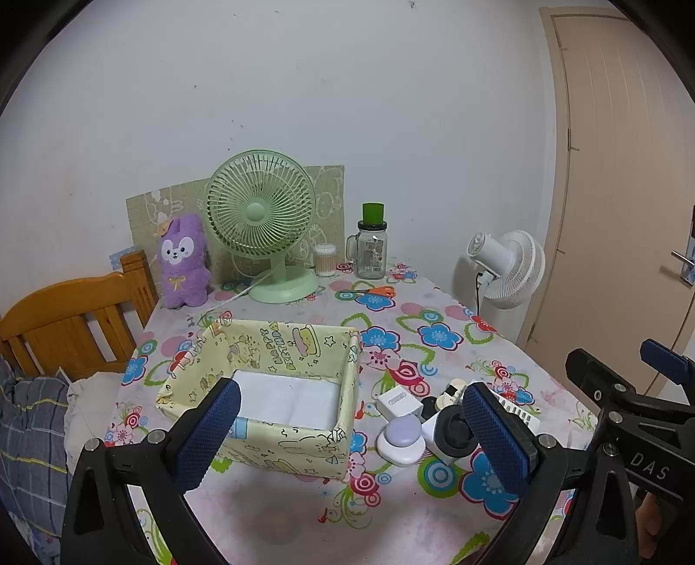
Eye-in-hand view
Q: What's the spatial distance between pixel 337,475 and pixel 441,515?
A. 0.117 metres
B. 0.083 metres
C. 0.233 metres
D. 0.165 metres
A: A.
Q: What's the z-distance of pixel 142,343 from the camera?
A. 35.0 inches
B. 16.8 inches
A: B.
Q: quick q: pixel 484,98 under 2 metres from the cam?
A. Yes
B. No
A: A.
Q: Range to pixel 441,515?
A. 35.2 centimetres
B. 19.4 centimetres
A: B.
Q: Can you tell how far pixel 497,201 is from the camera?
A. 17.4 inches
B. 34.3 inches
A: B.
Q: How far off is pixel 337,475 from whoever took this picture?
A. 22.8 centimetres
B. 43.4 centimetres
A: A.
